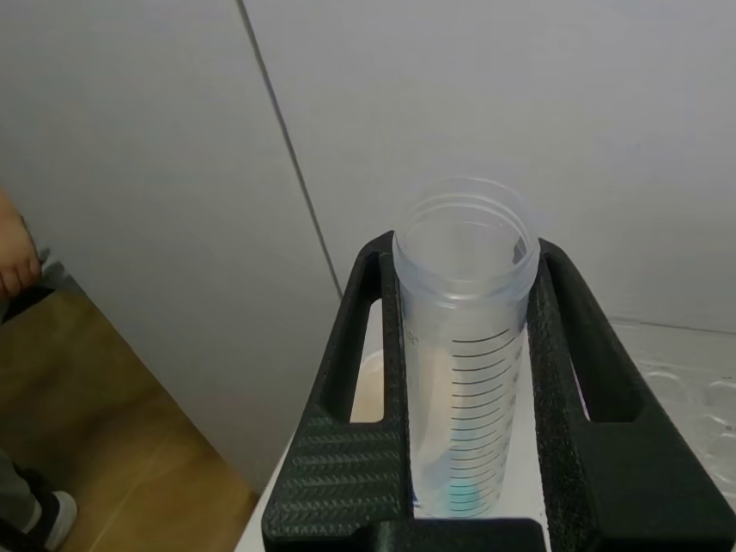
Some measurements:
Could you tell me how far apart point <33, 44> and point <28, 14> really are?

~2.9 cm.

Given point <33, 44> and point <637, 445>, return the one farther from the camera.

Point <33, 44>.

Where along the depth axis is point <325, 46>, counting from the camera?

~37.2 cm.

